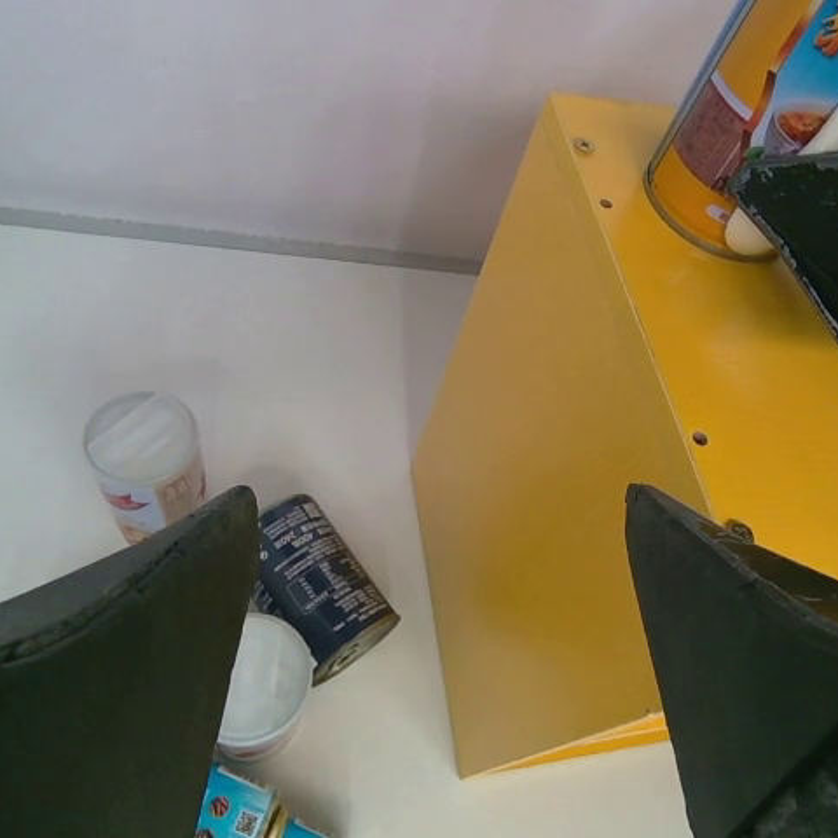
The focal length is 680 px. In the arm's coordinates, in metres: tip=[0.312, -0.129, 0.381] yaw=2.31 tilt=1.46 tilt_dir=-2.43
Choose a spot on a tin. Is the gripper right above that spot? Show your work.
Tin: pixel (140, 437)
Where the gripper would land: (323, 748)
Error right in the image ≈ -0.132 m
Error up in the image ≈ 0.152 m
Image right, in the arm's axes = (cos(yaw), sin(yaw)) = (cos(2.31), sin(2.31)) = (-0.674, 0.739)
Image up, in the arm's axes = (-sin(yaw), cos(yaw)) = (-0.739, -0.674)
Move = error right × image right + error up × image up = -0.132 × (-0.674, 0.739) + 0.152 × (-0.739, -0.674) = (-0.023, -0.200) m
New position = tip + move = (0.312, -0.129) + (-0.023, -0.200) = (0.289, -0.329) m
Distance to move = √((-0.023)² + (-0.200)²) = 0.201 m
Lined up (within 0.02 m)? 0.201 ≥ 0.02, so no
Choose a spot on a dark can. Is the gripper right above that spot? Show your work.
Dark can: pixel (315, 585)
Where the gripper would land: (323, 748)
Error right in the image ≈ -0.018 m
Error up in the image ≈ 0.086 m
Image right, in the arm's axes = (cos(yaw), sin(yaw)) = (cos(2.31), sin(2.31)) = (-0.674, 0.739)
Image up, in the arm's axes = (-sin(yaw), cos(yaw)) = (-0.739, -0.674)
Move = error right × image right + error up × image up = -0.018 × (-0.674, 0.739) + 0.086 × (-0.739, -0.674) = (-0.051, -0.071) m
New position = tip + move = (0.312, -0.129) + (-0.051, -0.071) = (0.261, -0.200) m
Distance to move = √((-0.051)² + (-0.071)²) = 0.087 m
Lined up (within 0.02 m)? 0.087 ≥ 0.02, so no
